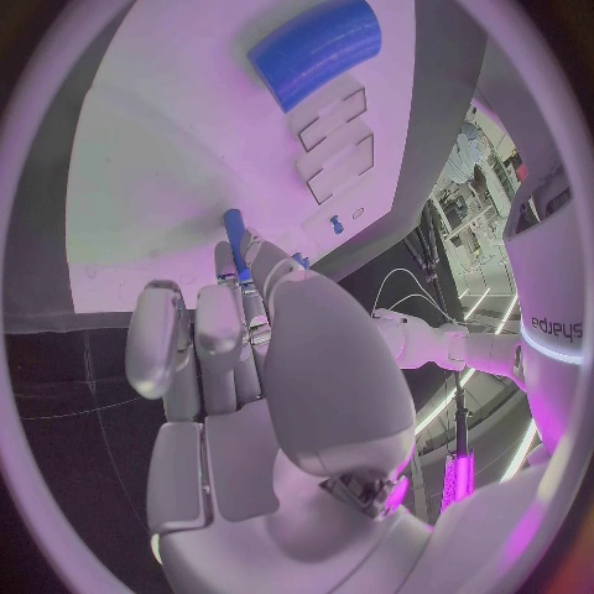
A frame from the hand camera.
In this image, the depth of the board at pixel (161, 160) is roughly 7 cm.
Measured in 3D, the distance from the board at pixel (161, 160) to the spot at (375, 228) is 41 cm.
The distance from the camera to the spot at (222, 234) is 16 cm.
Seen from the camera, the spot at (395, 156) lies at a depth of 16 cm.
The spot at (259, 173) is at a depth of 12 cm.
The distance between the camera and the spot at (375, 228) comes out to 36 cm.
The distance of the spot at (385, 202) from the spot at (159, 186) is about 32 cm.
